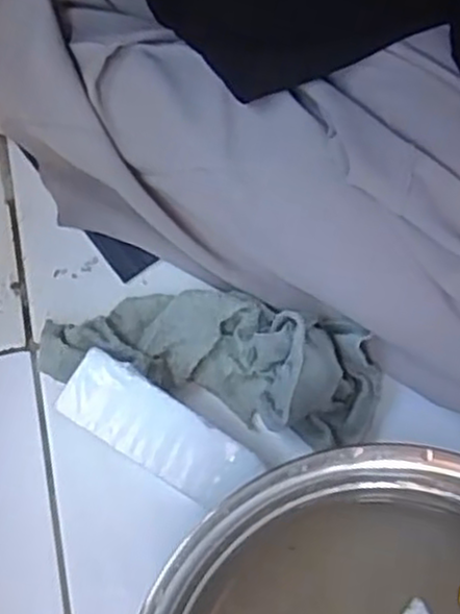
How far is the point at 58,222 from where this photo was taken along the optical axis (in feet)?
1.528

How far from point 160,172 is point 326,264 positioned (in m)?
0.105

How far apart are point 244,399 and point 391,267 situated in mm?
126

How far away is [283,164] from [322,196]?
1.04 inches

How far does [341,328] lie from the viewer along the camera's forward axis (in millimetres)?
408

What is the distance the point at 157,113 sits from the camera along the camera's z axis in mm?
412

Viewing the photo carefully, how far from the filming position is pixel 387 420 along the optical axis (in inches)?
16.82

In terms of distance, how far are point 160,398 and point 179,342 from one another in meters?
0.051

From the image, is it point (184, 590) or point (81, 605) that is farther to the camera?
point (81, 605)

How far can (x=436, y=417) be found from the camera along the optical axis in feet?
1.351

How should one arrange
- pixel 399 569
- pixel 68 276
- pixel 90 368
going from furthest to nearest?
pixel 399 569 > pixel 68 276 > pixel 90 368

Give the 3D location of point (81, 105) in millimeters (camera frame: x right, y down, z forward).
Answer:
(-83, -112, 426)

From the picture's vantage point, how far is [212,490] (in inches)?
15.06

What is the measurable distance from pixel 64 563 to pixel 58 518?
0.023 m

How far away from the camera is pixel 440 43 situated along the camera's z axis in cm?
35.6

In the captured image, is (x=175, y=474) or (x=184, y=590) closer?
(x=184, y=590)

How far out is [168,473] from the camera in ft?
1.260

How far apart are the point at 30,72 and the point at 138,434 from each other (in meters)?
0.210

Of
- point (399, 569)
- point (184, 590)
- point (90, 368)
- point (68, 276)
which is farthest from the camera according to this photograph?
point (399, 569)

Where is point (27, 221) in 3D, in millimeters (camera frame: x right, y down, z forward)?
(-124, -52, 469)

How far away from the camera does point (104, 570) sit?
410 mm

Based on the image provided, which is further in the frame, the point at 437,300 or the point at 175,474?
the point at 175,474

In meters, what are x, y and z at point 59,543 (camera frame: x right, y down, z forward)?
(-0.091, 0.127, 0.417)
